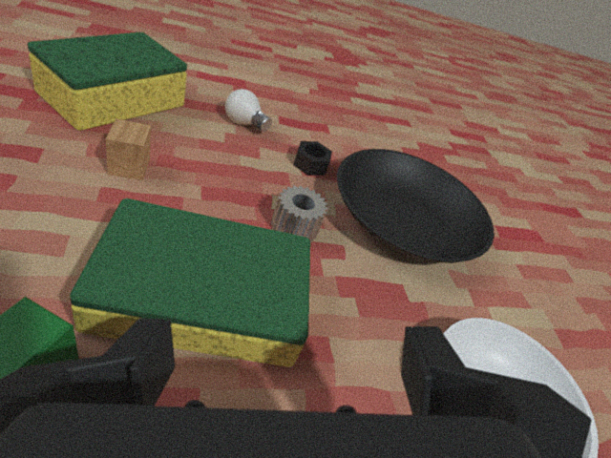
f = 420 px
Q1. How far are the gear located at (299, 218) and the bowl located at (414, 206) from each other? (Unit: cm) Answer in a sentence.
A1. The Euclidean distance from the gear located at (299, 218) to the bowl located at (414, 206) measures 11.3 centimeters.

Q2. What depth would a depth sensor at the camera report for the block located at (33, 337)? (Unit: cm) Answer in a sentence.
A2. The block located at (33, 337) lies at roughly 14.3 centimeters from the camera.

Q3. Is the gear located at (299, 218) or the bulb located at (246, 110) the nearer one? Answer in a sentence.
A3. From the camera's viewpoint, the closer of the gear located at (299, 218) and the bulb located at (246, 110) is the gear.

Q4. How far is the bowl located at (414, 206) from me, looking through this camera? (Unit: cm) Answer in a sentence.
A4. The z-distance from the camera to the bowl located at (414, 206) is 31.7 centimeters.

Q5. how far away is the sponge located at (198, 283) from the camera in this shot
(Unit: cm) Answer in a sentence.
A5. The sponge located at (198, 283) sits 18.6 centimeters from the camera.

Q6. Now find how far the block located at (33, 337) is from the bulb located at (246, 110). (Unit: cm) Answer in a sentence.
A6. The distance of the bulb located at (246, 110) from the block located at (33, 337) is about 22.4 centimeters.

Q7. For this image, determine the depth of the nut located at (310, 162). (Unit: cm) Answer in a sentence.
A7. From the lens, the nut located at (310, 162) is about 30.6 centimeters away.

